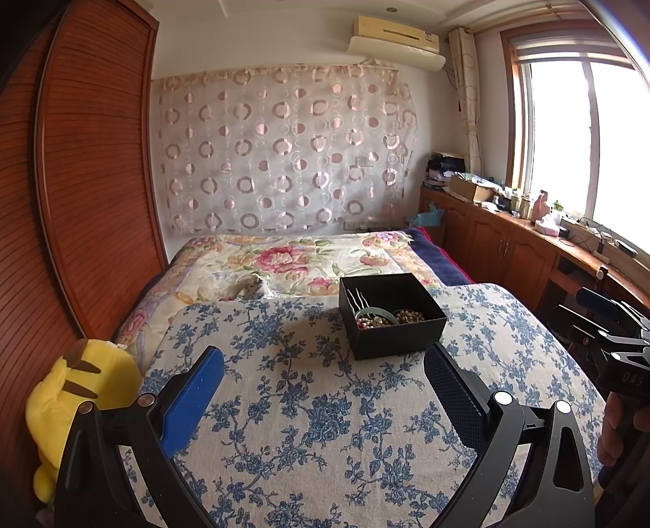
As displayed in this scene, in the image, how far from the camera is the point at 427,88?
1.698 meters

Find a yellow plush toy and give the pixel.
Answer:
(81, 390)

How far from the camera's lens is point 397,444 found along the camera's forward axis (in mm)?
208

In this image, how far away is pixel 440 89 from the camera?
5.569ft

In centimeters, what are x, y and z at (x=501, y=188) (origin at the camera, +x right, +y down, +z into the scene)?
(133.2, -66.3, 145.6)

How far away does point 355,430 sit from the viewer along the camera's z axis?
0.227m

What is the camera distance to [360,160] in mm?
1977

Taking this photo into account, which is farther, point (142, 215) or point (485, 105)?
point (485, 105)

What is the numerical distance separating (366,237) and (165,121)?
1.940 metres

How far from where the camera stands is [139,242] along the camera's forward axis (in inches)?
36.24

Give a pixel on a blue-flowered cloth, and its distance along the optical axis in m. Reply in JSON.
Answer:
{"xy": [309, 427], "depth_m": 0.231}

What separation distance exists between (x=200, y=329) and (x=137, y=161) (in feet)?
3.393

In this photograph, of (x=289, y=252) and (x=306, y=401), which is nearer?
(x=306, y=401)

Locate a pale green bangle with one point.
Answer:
(375, 312)

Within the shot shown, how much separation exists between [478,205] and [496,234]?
0.280m

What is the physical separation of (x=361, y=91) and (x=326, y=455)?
2.301 metres

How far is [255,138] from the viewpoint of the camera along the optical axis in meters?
1.756

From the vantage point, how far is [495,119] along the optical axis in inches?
55.91

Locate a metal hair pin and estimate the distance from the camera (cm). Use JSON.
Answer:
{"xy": [358, 299], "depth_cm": 39.5}

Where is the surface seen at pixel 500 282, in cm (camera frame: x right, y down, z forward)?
(114.9, 3.9, 134.4)
